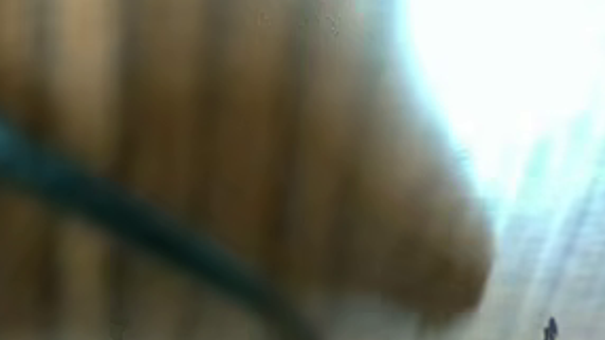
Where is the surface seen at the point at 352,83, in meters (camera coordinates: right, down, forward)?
(0.006, -0.011, 0.088)

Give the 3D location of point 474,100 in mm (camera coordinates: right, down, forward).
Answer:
(23, -9, 94)

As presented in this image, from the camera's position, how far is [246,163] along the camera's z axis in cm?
8.9

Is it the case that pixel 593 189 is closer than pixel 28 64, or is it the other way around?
pixel 28 64

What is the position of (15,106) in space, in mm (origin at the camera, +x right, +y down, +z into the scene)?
(-34, -7, 78)

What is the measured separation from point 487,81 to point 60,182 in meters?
0.057

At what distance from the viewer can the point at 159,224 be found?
3.56 inches

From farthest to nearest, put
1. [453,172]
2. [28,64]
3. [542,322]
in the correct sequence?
1. [542,322]
2. [453,172]
3. [28,64]

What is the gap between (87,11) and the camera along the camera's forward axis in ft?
0.246

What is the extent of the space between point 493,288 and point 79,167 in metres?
0.067

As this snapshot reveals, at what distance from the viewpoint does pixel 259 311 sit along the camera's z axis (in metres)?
0.102

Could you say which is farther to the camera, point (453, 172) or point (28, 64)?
point (453, 172)

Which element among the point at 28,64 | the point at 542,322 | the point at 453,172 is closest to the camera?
the point at 28,64

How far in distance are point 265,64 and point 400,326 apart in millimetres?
51

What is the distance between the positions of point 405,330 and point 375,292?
10mm

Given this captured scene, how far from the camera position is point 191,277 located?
3.77 inches

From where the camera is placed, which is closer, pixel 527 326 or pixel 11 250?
pixel 11 250

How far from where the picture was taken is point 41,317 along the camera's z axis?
93 millimetres

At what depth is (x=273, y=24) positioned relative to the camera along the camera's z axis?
0.082 m

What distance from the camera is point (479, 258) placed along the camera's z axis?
0.108m

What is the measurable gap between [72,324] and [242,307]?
24mm

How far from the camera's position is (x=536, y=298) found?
0.116 meters
